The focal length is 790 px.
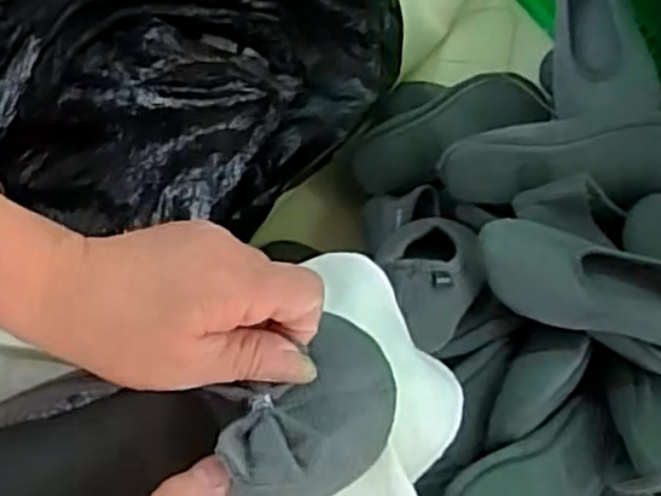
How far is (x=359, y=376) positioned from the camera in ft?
1.196

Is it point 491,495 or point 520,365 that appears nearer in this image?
point 491,495

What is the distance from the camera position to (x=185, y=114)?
670mm

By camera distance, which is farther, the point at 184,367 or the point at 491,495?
the point at 491,495

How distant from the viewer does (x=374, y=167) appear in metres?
0.857

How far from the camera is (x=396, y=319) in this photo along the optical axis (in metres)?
0.458

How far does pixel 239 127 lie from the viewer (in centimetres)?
66.0

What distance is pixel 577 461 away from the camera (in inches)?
25.48

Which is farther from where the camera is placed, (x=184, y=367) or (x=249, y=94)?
(x=249, y=94)

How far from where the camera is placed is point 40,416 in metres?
0.378

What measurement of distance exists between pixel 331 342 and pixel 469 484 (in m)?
0.261

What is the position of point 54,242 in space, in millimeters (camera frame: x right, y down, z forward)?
(-113, -2, 319)

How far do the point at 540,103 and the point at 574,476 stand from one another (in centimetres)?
40.4

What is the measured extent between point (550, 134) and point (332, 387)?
47.3 cm

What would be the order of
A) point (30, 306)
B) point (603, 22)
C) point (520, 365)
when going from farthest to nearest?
point (603, 22) > point (520, 365) > point (30, 306)

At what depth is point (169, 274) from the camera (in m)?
0.313

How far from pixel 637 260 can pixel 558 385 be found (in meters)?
0.131

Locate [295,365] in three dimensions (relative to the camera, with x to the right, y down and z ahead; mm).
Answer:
(-16, 52, 347)

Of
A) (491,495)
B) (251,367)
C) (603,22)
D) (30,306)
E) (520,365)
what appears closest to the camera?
(30,306)

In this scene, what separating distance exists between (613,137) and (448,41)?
0.266 meters

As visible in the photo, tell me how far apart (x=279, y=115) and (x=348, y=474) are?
0.343 m

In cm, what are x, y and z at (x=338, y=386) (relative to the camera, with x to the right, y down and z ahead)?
(0.4, 6.4, 36.2)

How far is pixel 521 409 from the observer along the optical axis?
24.67 inches
